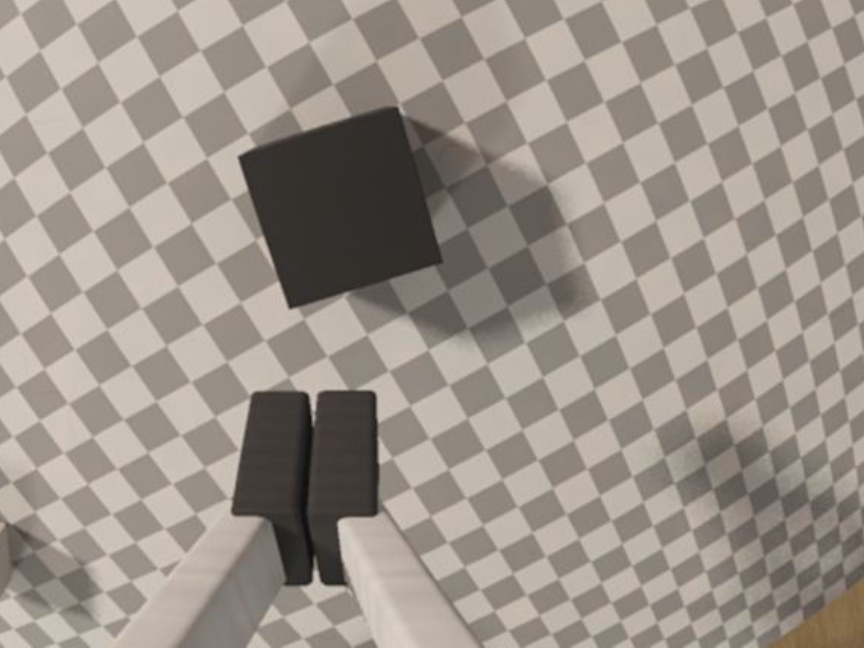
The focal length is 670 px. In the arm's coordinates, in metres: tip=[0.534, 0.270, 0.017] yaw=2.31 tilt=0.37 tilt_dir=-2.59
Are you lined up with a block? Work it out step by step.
Block: at (340, 207)
Where the gripper would land: (323, 282)
Error right in the picture ≈ 0.005 m
Error up in the picture ≈ 0.026 m
Picture right, in the arm's axes = (cos(yaw), sin(yaw)) = (cos(2.31), sin(2.31)) = (-0.674, 0.739)
Picture up, in the arm's axes = (-sin(yaw), cos(yaw)) = (-0.739, -0.674)
Move = error right × picture right + error up × picture up = 0.005 × (-0.674, 0.739) + 0.026 × (-0.739, -0.674) = (-0.023, -0.014) m
New position = tip + move = (0.534, 0.270) + (-0.023, -0.014) = (0.511, 0.256) m
Distance to move = √((-0.023)² + (-0.014)²) = 0.027 m
Lined up (within 0.02 m)? 0.027 ≥ 0.02, so no
